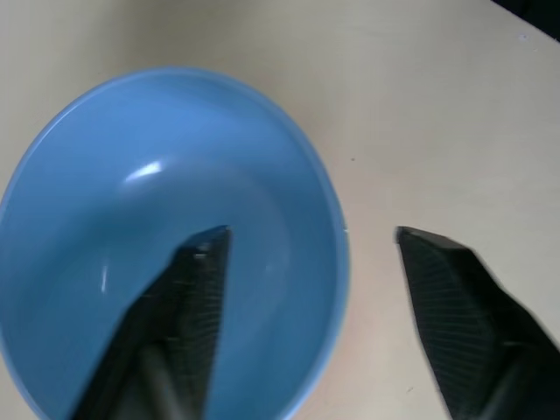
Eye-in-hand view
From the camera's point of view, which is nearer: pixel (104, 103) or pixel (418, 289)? pixel (418, 289)
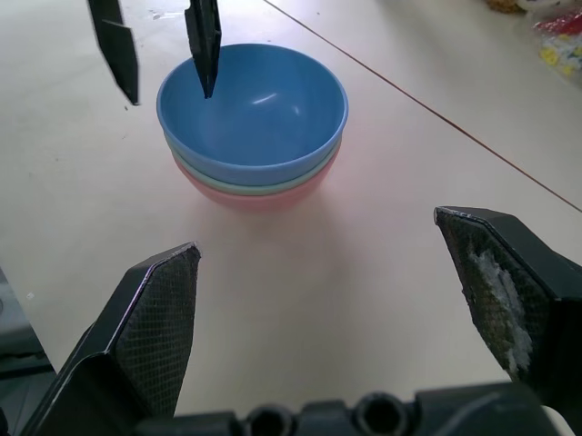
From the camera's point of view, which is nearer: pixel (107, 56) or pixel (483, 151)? pixel (107, 56)
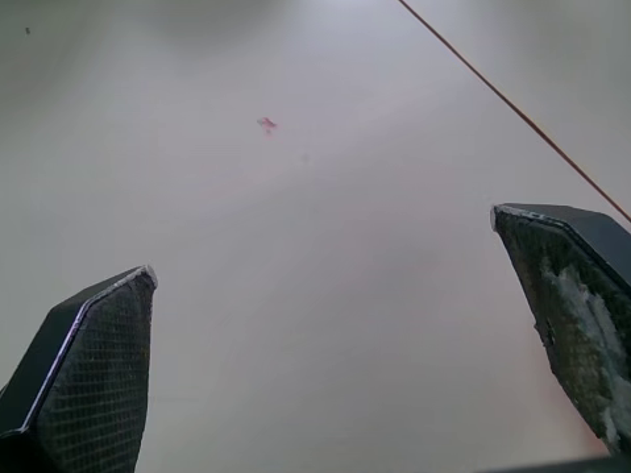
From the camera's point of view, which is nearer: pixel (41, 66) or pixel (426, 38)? pixel (41, 66)
